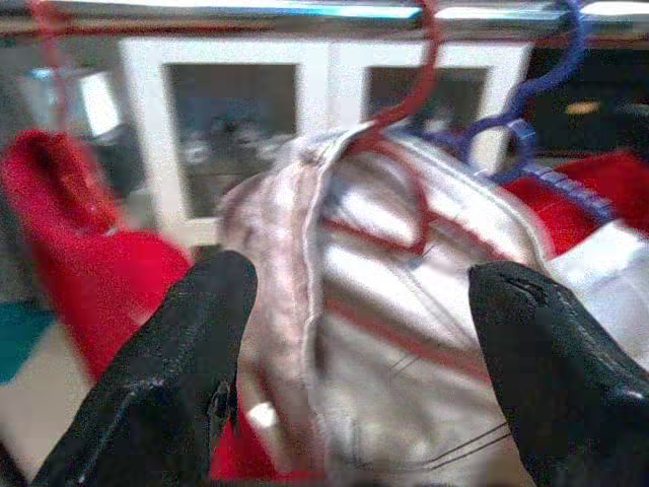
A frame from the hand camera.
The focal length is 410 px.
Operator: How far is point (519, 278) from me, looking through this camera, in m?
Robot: I'd estimate 0.086 meters.
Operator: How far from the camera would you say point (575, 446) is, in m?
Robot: It's about 0.064 meters away.
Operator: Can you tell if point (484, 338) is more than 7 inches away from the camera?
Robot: no
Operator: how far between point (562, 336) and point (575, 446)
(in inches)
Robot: 0.7 inches or so.
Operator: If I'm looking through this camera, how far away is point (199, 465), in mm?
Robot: Maybe 70 millimeters.
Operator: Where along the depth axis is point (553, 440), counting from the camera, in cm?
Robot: Approximately 6.9 centimeters.
